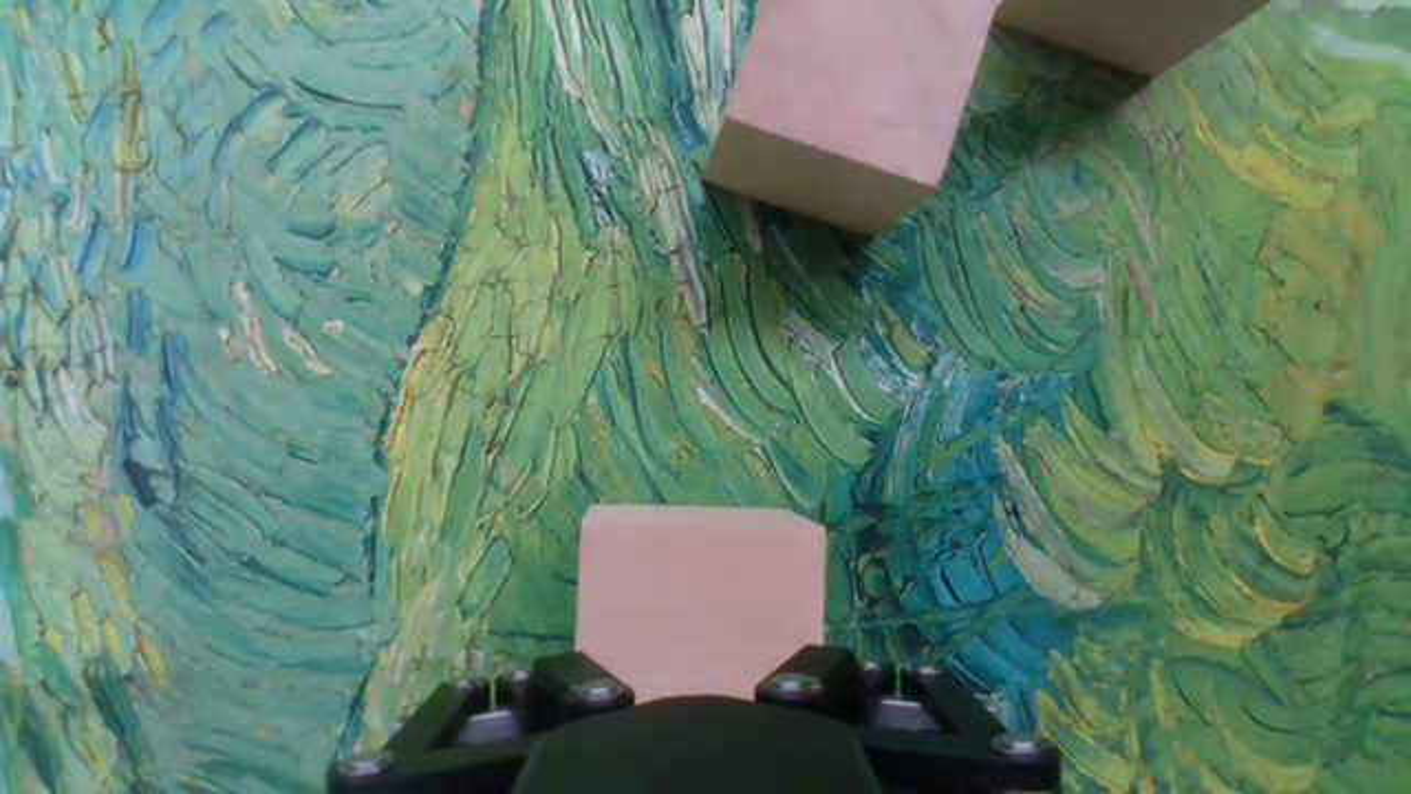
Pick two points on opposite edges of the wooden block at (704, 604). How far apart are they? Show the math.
Real size ≈ 6.0 cm
Edges: (579, 602), (824, 607)
Size in pixels = √((824 − 579)² + (607 − 602)²) = 245 px
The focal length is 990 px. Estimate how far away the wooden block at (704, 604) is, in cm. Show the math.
Distance = focal length × real size ÷ size in pixels = 990 × 6.0 ÷ 245 = 24.2 cm
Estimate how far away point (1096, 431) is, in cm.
32.0
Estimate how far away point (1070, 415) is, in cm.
31.9
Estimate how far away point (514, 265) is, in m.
0.30
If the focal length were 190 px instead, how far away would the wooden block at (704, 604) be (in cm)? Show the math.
Distance = focal length × real size ÷ size in pixels = 190 × 6.0 ÷ 245 = 4.7 cm
